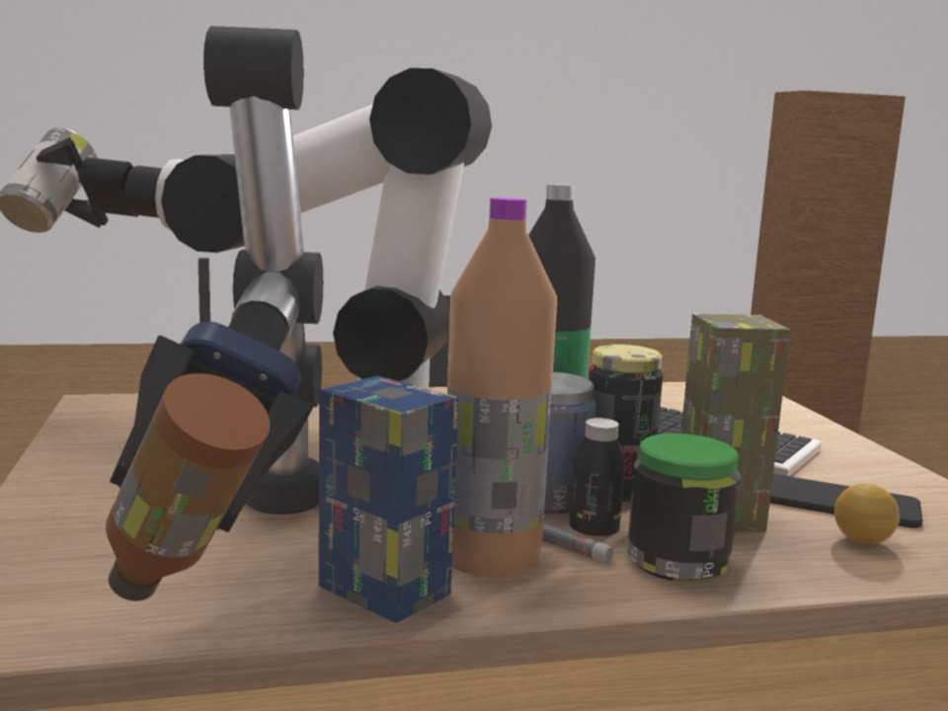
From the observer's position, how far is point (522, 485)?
2.537 feet

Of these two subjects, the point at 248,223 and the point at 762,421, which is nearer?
the point at 248,223

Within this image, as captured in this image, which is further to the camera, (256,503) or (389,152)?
(389,152)

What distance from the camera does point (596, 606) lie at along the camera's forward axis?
74.4 centimetres

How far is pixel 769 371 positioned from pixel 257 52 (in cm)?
52.3

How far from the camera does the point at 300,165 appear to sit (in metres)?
1.014

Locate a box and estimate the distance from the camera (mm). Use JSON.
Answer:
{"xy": [386, 495], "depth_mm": 690}

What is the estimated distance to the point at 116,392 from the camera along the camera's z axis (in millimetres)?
4174

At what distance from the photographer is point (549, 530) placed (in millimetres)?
851

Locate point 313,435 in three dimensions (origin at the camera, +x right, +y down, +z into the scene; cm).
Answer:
(-19.3, 9.7, 113.0)

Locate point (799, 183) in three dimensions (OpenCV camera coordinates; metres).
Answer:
(1.268, -0.671, 3.656)

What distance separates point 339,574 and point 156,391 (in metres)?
0.229

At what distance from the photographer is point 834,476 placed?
1.064m

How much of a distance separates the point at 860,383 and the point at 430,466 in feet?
11.905

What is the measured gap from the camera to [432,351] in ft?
3.433

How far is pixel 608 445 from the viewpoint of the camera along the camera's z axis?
34.07 inches

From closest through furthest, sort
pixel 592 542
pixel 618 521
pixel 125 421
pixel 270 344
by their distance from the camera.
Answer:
pixel 270 344 → pixel 592 542 → pixel 618 521 → pixel 125 421

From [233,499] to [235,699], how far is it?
1.592 m
